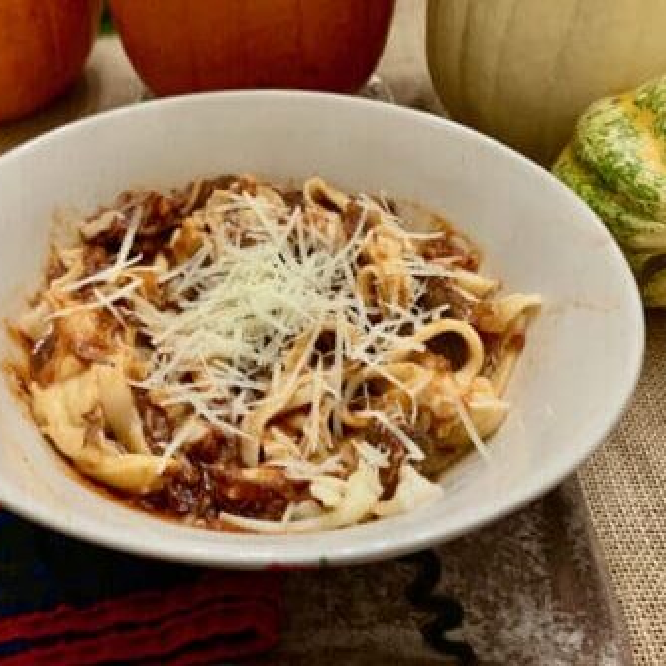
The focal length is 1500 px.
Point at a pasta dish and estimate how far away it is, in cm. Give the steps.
Pixel: (268, 351)
Opposite edges: (22, 343), (514, 363)
Size in pixels = √((514 − 22)² + (363 − 343)²) = 492 px
Physical size ≈ 14.8 cm
Depth = focal length × physical size ÷ size in pixels = 1500 × 14.8 ÷ 492 = 45.1 cm
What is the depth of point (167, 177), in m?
0.511
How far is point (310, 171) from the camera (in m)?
0.515
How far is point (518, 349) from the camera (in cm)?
45.6
